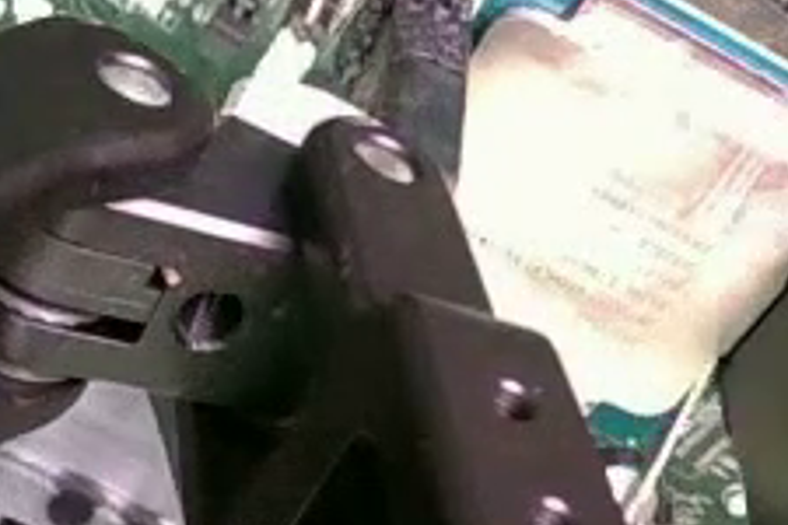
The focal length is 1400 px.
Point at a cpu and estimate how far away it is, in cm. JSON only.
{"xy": [611, 169], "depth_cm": 14.3}
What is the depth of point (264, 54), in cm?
22.5
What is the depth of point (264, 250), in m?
0.102
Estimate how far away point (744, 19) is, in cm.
22.8
